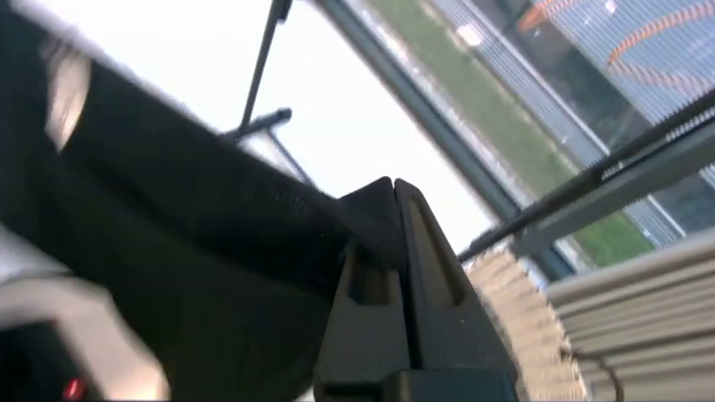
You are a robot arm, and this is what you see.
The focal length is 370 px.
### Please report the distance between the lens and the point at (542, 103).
About 136.7 cm

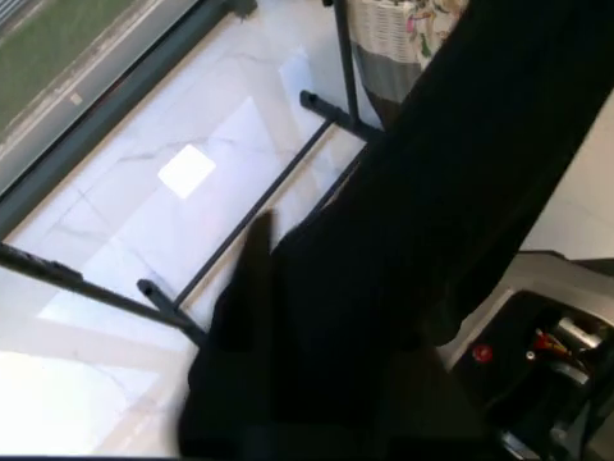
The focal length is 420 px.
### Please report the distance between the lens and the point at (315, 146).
About 127.6 cm

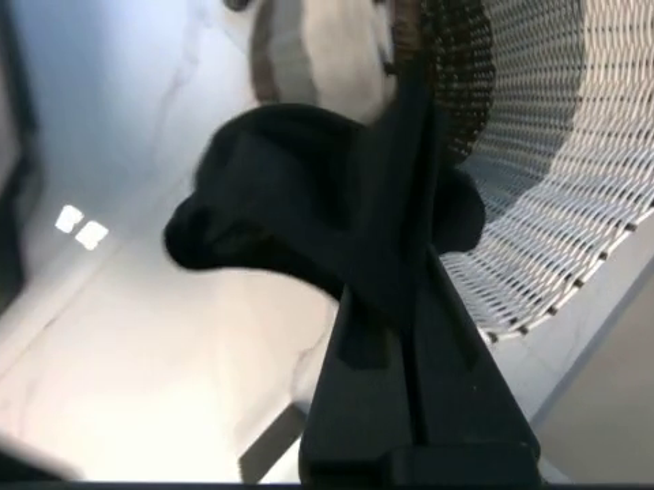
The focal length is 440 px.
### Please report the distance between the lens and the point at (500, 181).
About 59.6 cm

